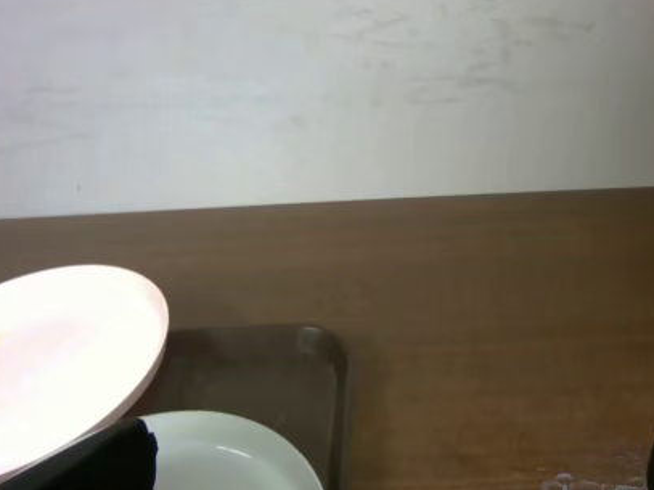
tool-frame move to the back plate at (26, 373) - Left 10.6 inches / down 6.2 inches / forward 9.0 inches
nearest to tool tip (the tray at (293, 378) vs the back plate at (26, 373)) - The tray
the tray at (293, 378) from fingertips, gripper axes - Left 2.9 inches / down 6.0 inches / forward 8.6 inches
